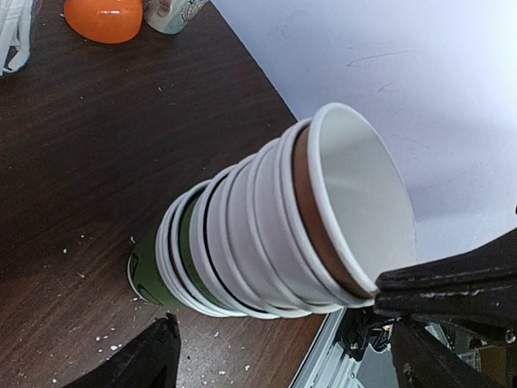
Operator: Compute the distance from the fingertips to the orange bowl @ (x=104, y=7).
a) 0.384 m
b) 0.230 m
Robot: a)
